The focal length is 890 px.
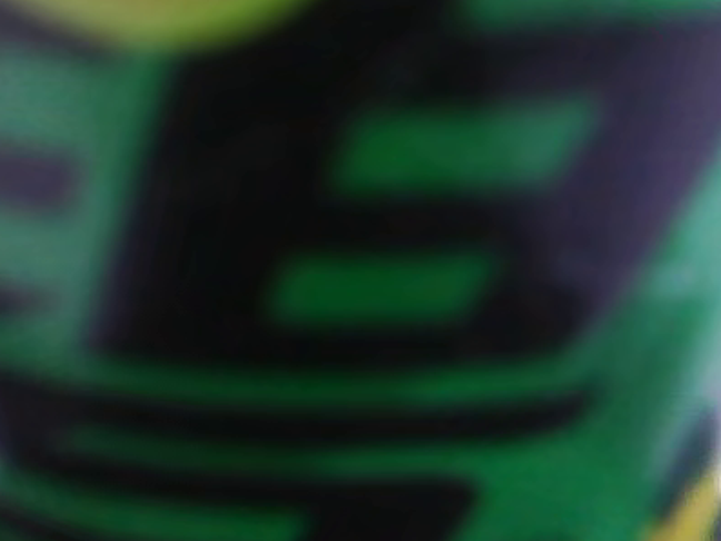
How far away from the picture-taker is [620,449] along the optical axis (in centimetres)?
6.6

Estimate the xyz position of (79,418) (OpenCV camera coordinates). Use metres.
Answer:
(-0.018, 0.010, 0.059)

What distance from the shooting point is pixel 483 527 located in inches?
2.47

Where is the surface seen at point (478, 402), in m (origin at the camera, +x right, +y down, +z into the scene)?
(0.007, 0.008, 0.057)

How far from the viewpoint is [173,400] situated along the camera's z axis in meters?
0.056

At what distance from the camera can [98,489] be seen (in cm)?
6.1

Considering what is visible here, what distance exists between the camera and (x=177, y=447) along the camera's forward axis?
0.058 metres

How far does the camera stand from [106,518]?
0.202 ft

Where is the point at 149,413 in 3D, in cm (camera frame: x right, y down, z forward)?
(-1.3, 0.9, 5.7)

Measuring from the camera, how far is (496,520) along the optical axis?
2.47 inches

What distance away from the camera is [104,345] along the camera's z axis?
0.056m

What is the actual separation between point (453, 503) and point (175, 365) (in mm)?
21

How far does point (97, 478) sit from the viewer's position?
0.060m
